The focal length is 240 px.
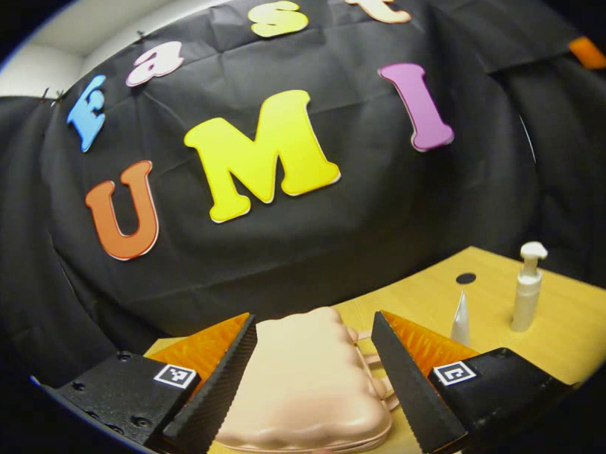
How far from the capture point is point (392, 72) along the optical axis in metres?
0.444

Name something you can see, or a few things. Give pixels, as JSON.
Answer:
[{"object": "suitcase", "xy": [303, 389]}, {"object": "wooden table", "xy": [576, 322]}, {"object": "white pump bottle", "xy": [526, 286]}, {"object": "small white tube", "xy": [460, 318]}]

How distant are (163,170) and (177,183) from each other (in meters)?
0.064

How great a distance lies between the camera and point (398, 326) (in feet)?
0.373

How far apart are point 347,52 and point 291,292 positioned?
713 millimetres

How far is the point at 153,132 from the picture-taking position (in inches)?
19.62

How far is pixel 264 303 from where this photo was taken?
0.558 meters

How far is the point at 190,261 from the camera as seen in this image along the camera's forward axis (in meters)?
0.533

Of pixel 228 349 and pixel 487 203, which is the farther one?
pixel 487 203

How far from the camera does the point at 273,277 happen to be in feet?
1.781

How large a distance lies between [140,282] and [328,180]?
598 mm

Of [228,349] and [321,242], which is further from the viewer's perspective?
[321,242]

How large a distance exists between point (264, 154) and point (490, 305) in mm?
609

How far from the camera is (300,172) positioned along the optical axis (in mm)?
490

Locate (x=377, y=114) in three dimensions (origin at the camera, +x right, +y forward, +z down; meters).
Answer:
(0.167, 0.461, -0.292)

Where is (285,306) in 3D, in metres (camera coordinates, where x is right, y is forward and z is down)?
(-0.047, 0.562, 0.226)

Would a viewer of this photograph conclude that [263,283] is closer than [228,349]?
No

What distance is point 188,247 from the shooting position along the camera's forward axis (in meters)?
0.526
